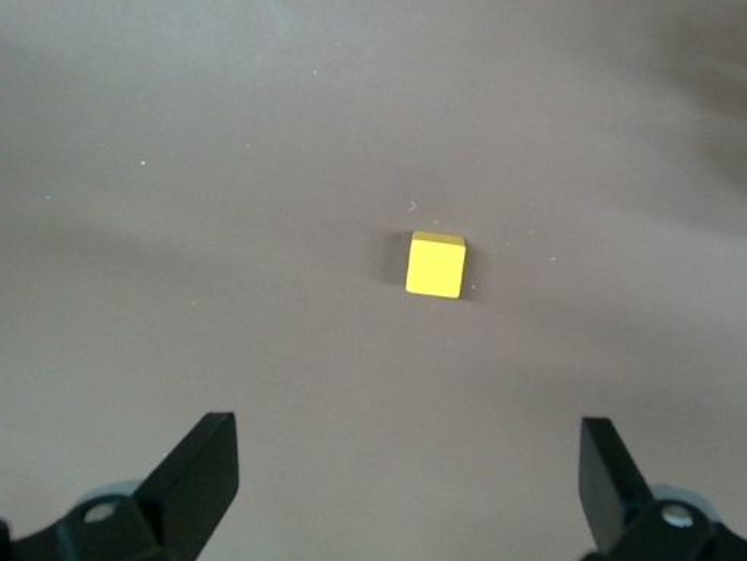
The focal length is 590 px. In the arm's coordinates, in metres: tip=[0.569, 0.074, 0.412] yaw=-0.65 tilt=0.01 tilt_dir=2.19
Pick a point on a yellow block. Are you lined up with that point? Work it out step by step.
Yellow block: at (437, 254)
Spot straight below the gripper: (442, 233)
Gap right in the picture ≈ -0.005 m
Gap up in the picture ≈ -0.015 m
Picture right, in the arm's axes = (cos(yaw), sin(yaw)) = (cos(-0.65), sin(-0.65)) = (0.796, -0.605)
Picture up, in the arm's axes = (-sin(yaw), cos(yaw)) = (0.605, 0.796)
Move = gap right · picture right + gap up · picture up = -0.005 · (0.796, -0.605) + (-0.015) · (0.605, 0.796) = (-0.013, -0.009) m
Goal = tip + move = (0.569, 0.074) + (-0.013, -0.009) = (0.556, 0.065) m
Distance to move = √((-0.013)² + (-0.009)²) = 0.016 m
Lined up (within 0.02 m)? 0.016 < 0.02, so yes
